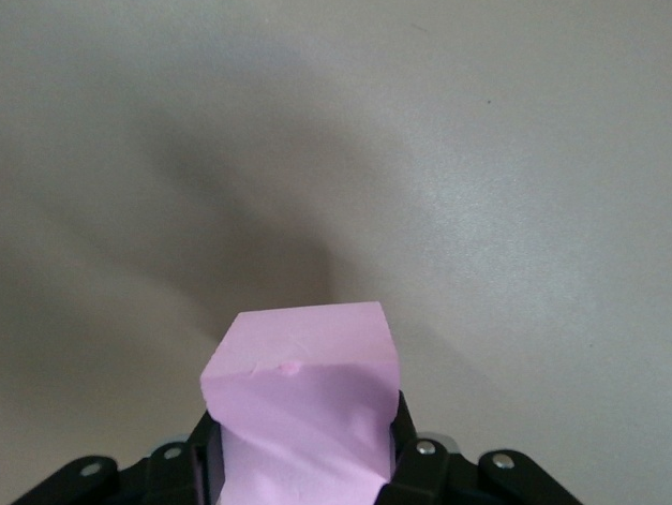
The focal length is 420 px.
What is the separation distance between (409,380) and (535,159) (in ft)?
0.460

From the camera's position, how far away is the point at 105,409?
25.8 cm

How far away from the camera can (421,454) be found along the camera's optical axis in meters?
0.110

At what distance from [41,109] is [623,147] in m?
0.308

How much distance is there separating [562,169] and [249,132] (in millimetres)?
165

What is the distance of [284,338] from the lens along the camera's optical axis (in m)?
0.142

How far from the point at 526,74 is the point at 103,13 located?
0.218 metres

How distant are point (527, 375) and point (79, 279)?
0.877 ft

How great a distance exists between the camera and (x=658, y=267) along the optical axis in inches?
8.69

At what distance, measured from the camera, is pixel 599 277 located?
224 mm

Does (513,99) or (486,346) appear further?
(486,346)

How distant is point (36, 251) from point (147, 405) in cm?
11.3

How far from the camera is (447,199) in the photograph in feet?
0.726

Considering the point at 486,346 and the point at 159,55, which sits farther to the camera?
the point at 486,346

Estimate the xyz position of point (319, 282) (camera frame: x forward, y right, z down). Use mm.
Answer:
(235, -9, 17)

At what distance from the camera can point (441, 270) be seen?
22.9cm

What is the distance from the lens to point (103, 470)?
0.103 metres

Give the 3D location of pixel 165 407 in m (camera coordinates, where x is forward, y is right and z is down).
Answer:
(0.256, -0.106, 0.097)

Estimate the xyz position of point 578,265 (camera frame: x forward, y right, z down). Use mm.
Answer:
(223, 132, 7)

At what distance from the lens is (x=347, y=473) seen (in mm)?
129

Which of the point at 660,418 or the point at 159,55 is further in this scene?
the point at 660,418
